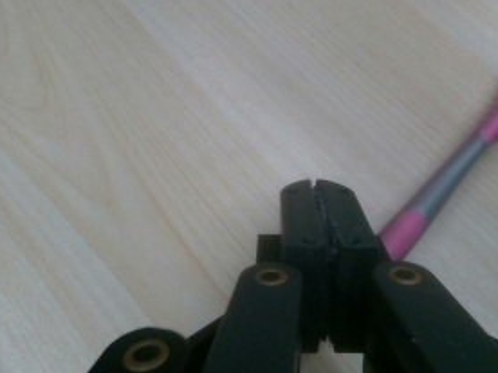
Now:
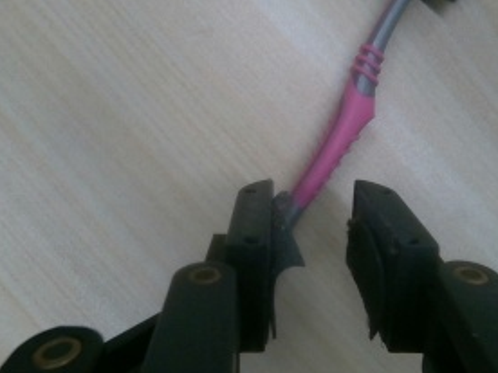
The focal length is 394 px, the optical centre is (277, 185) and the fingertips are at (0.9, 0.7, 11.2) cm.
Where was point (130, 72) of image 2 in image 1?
[311, 55]
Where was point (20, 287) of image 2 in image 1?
[197, 238]
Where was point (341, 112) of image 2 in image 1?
out of view
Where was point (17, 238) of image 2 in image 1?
[200, 194]
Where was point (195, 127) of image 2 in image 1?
[372, 98]
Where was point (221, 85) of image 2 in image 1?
[394, 66]
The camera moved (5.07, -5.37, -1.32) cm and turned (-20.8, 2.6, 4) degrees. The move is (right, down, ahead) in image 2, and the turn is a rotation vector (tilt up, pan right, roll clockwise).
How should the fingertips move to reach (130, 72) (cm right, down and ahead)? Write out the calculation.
Same point in image 1: (311, 55)
Lens distortion: small
With the camera's turn undone = (311, 55) rotated by (20.8, -2.6, -4) degrees = (281, -136)
Parallax in y = -136 − 72 = -208 px
Pixels from centre = -136 − 185 = -321 px
Depth = (focal length × move down − pixels from centre × move ahead) ÷ parallax = (394 × (-5.37) − (-321) × (-1.32)) ÷ (-208) = (-2115.78 − 423.72) ÷ (-208) = -2539.5 ÷ (-208) = 12.2 cm
Right of the camera = (x − centre x) × depth ÷ focal length = (130 − 277) × 12.2 ÷ 394 = -4.6 cm
Down from the camera = (y − centre y) × depth ÷ focal length = (72 − 185) × 12.2 ÷ 394 = -3.5 cm
Offset = (right, down, depth) − fingertips = (-4.6, -3.5, 12.2) − (0.9, 0.7, 11.2) = (-5.5, -4.2, 1.0) cm
If I closed now, would that point be between the fingertips? no
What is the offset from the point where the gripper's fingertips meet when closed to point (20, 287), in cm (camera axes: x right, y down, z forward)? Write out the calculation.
Same point in image 1: (197, 238)
Lens distortion: small
With the camera's turn undone = (197, 238) rotated by (20.8, -2.6, -4) degrees = (176, 99)
Parallax in y = 99 − 287 = -188 px
Pixels from centre = 99 − 185 = -86 px
Depth = (focal length × move down − pixels from centre × move ahead) ÷ parallax = (394 × (-5.37) − (-86) × (-1.32)) ÷ (-188) = (-2115.78 − 113.52) ÷ (-188) = -2229.3 ÷ (-188) = 11.9 cm
Right of the camera = (x − centre x) × depth ÷ focal length = (20 − 277) × 11.9 ÷ 394 = -7.8 cm
Down from the camera = (y − centre y) × depth ÷ focal length = (287 − 185) × 11.9 ÷ 394 = 3.1 cm
Offset = (right, down, depth) − fingertips = (-7.8, 3.1, 11.9) − (0.9, 0.7, 11.2) = (-8.7, 2.4, 0.7) cm
If I closed now, would that point be between the fingertips? no
